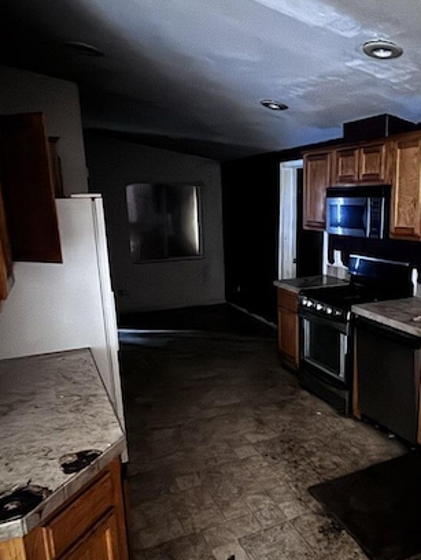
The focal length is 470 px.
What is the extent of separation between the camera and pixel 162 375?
4681mm

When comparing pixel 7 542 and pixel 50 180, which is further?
pixel 50 180

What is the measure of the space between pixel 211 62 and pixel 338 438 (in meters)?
2.61

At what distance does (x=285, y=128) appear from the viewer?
4.33 m

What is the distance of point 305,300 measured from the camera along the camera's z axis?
3908 millimetres

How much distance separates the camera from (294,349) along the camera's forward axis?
14.3 feet

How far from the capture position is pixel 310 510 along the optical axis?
244 centimetres

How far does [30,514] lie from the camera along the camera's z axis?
1261 millimetres

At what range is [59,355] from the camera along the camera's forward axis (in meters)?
2.63

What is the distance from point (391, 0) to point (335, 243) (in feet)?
9.82

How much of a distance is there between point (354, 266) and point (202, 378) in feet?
5.94

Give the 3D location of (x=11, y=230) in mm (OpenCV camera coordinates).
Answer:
(-820, -197, 2122)

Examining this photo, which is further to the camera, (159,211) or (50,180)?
(159,211)

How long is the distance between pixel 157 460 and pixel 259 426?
2.67ft

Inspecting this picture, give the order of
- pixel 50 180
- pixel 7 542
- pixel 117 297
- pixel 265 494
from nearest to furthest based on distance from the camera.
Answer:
pixel 7 542
pixel 50 180
pixel 265 494
pixel 117 297

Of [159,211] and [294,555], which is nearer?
[294,555]

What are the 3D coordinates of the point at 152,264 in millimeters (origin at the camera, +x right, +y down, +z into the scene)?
(-823, -198, 7374)

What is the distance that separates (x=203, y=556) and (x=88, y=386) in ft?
3.28

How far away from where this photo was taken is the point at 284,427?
341cm

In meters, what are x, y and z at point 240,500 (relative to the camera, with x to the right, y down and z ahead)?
(0.19, 1.27, 2.60)

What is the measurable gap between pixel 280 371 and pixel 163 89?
271 centimetres

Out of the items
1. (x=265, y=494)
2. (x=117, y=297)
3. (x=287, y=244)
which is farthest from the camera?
(x=117, y=297)

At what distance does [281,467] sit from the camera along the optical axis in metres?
2.88
